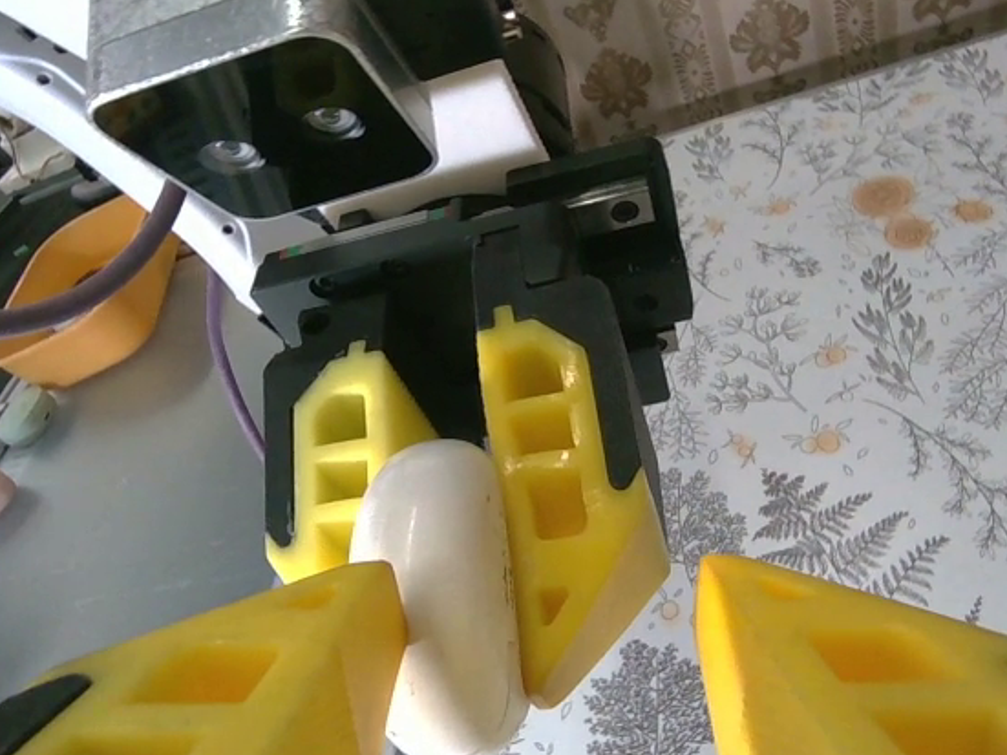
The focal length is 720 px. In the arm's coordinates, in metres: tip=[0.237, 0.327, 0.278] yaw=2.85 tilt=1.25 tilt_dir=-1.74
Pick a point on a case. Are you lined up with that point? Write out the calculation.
Case: pixel (441, 595)
Going straight down, the gripper lands at: (594, 650)
Gap right in the image: about -0.015 m
Gap up in the image: about 0.003 m
Image right, in the arm's axes = (cos(yaw), sin(yaw)) = (cos(2.85), sin(2.85)) = (-0.958, 0.287)
Image up, in the arm's axes = (-sin(yaw), cos(yaw)) = (-0.287, -0.958)
Move = gap right * image right + gap up * image up = -0.015 * (-0.958, 0.287) + 0.003 * (-0.287, -0.958) = (0.014, -0.007) m
Target = tip + move = (0.237, 0.327) + (0.014, -0.007) = (0.251, 0.320) m
Length of the move = sqrt(0.014^2 + (-0.007)^2) = 0.016 m
Lined up (within 0.02 m)? 0.016 < 0.02, so yes
